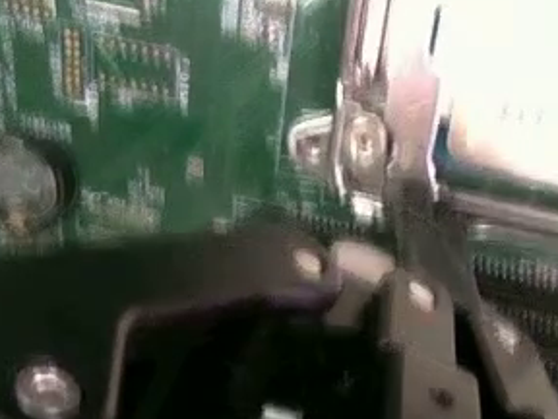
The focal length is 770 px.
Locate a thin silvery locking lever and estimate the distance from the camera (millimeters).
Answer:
(357, 35), 144 millimeters

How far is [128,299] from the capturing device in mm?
89

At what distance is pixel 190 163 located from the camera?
172 mm

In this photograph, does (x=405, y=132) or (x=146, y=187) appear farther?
(x=146, y=187)

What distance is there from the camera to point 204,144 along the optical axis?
16.9cm

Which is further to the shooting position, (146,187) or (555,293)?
(146,187)

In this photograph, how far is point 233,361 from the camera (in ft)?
0.348

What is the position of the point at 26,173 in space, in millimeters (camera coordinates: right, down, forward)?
(-57, -8, 182)

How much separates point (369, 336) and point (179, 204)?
81 mm

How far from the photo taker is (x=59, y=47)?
174 mm

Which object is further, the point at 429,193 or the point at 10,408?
the point at 429,193

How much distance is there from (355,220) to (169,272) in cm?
7.1

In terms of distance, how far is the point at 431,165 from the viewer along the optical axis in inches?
5.74

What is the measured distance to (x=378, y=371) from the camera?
9.6 centimetres

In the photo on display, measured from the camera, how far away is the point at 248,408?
110 millimetres

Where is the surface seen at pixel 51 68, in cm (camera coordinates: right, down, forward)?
(-4.9, -3.0, 17.7)
